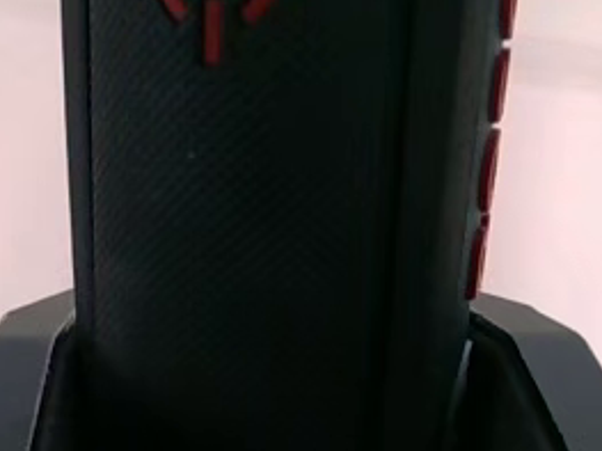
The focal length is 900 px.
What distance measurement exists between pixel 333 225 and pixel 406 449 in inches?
0.81

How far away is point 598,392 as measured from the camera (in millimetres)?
71

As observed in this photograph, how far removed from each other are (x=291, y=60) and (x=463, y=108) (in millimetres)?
14

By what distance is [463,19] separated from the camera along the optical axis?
2.58 inches

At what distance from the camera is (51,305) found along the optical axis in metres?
0.08

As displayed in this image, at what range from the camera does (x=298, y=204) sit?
0.216 ft

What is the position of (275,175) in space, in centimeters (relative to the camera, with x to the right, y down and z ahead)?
(-0.2, -0.4, 6.5)

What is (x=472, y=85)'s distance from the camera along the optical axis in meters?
0.07

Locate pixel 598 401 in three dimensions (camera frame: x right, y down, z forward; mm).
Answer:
(23, 13, 70)

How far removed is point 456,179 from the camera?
69mm

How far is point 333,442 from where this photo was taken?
71mm

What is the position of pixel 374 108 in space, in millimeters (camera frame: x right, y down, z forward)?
(5, -8, 65)

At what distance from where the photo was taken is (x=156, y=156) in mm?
66

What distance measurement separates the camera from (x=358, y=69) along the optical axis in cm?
6.4
